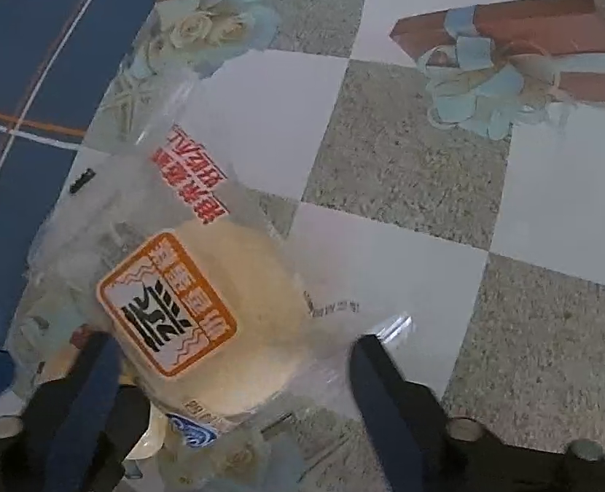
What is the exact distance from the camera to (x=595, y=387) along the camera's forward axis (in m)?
0.111

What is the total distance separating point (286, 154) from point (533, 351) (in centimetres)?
10.8

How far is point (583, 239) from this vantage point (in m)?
0.123

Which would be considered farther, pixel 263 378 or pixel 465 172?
pixel 465 172

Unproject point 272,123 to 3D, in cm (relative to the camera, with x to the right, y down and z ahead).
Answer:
(-1.1, -4.7, 16.7)

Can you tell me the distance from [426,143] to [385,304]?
55 millimetres

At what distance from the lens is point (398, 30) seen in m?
0.161

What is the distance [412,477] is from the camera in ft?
0.255

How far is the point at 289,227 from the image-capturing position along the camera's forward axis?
0.154 meters

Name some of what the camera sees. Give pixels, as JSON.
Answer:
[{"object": "clear bag", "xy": [215, 321]}]

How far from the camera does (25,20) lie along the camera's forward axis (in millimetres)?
260

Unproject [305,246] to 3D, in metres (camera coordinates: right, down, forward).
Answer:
(0.001, 0.000, 0.150)

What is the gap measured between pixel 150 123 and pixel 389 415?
156 millimetres

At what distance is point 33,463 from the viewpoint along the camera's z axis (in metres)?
0.065

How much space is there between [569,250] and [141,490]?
16.9cm

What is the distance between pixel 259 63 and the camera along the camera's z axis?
0.578 ft

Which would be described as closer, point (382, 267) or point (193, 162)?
point (193, 162)

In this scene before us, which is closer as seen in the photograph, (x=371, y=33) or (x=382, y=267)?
(x=382, y=267)
